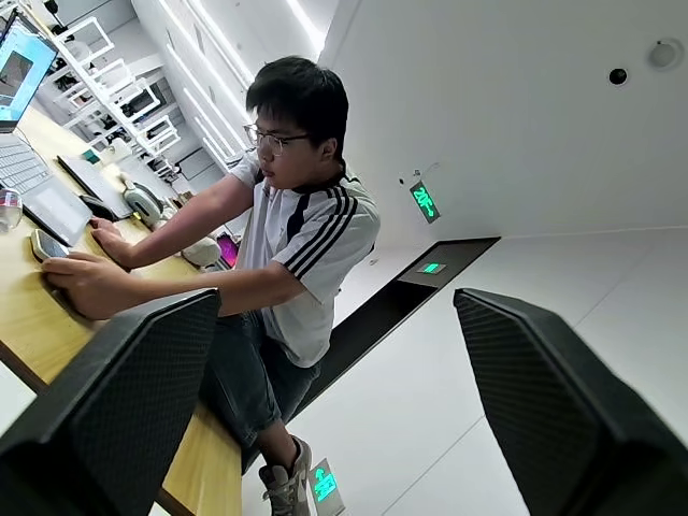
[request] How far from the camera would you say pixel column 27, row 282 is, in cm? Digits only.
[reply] 46.2
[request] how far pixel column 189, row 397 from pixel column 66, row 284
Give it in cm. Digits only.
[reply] 57.9
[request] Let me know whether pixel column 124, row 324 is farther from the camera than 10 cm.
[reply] Nope.
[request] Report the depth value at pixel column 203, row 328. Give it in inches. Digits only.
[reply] 3.6
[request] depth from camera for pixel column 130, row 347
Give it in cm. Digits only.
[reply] 6.5
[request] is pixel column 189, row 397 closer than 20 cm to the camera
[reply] Yep.
